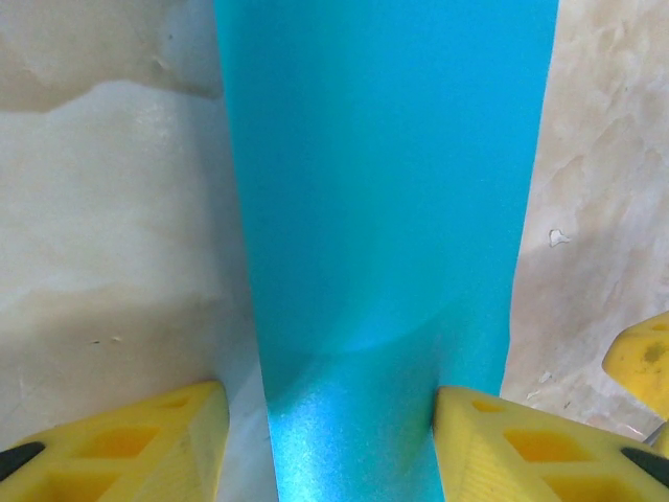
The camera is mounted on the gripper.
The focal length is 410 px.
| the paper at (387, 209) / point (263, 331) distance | 3 centimetres |
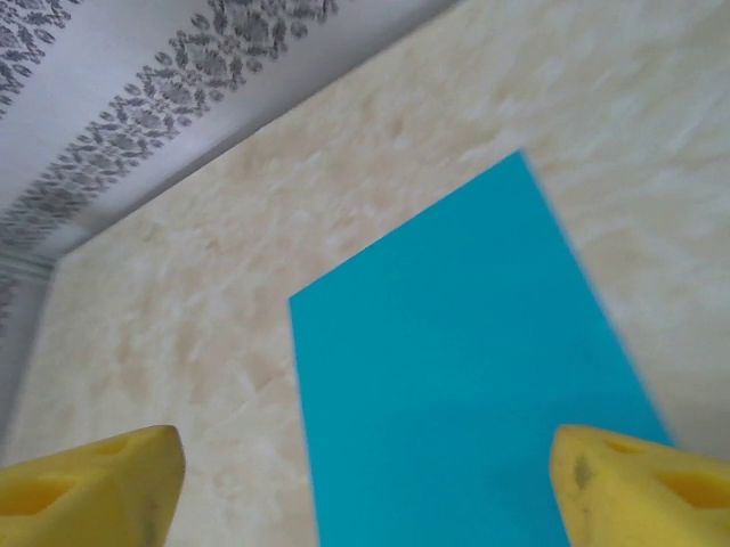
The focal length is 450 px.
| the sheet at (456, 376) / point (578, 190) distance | 11 centimetres |
